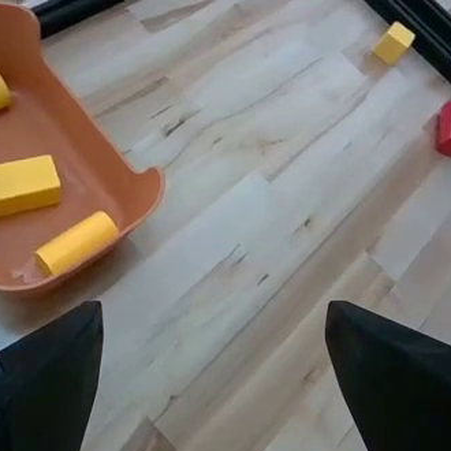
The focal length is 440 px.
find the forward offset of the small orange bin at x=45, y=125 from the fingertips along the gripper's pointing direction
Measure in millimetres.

around 299 millimetres

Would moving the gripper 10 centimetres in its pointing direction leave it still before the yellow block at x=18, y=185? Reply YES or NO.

YES

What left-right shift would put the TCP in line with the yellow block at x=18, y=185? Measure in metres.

left: 0.126 metres

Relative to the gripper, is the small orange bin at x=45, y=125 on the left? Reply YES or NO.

YES

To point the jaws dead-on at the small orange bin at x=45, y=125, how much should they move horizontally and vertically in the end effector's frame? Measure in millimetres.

left: 120 millimetres; up: 27 millimetres

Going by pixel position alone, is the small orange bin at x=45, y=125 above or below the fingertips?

above

